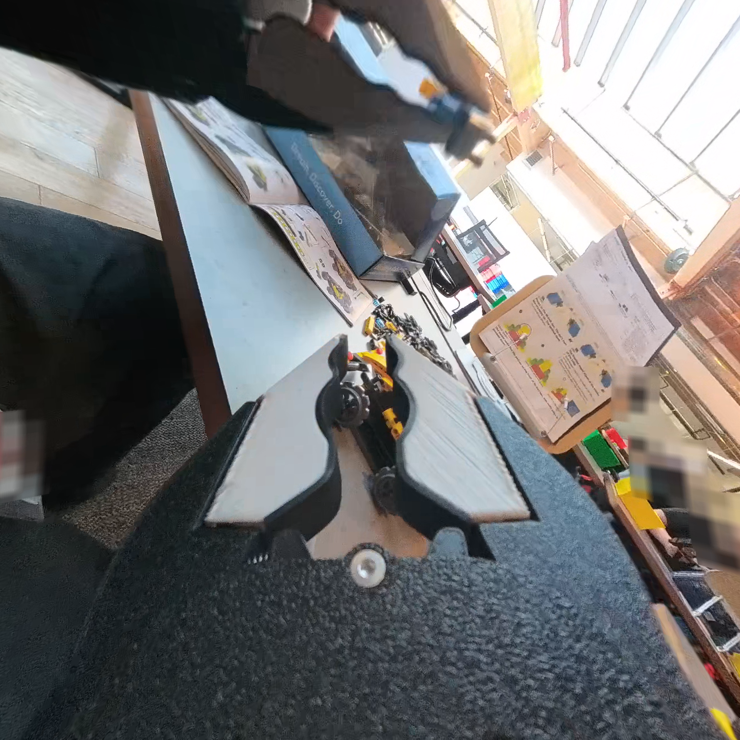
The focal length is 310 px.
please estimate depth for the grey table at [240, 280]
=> 27.3 cm
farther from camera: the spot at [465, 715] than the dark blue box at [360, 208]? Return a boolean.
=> false
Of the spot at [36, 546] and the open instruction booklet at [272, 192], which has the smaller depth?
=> the spot at [36, 546]
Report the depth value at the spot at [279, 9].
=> 13.5 cm
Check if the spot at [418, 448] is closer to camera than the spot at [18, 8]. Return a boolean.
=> true
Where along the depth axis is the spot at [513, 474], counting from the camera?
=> 7.3 cm
